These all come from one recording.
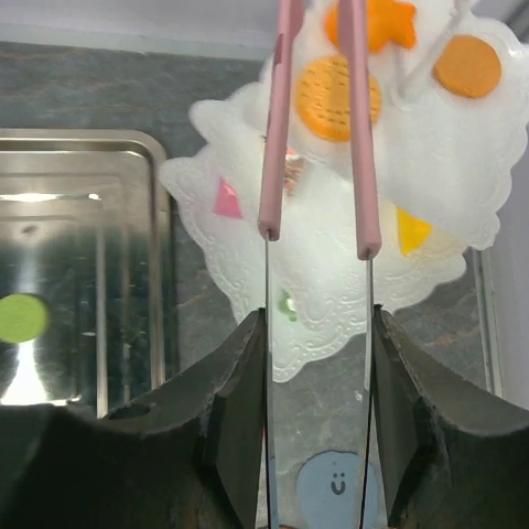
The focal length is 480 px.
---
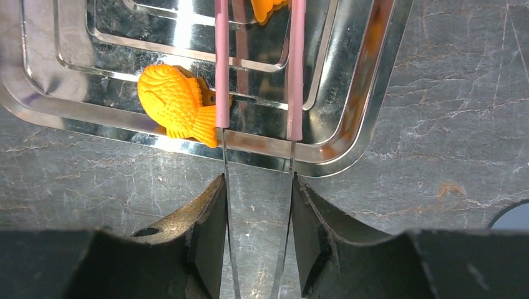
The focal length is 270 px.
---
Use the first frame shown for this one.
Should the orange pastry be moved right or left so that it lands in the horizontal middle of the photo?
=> left
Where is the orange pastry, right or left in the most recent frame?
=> left
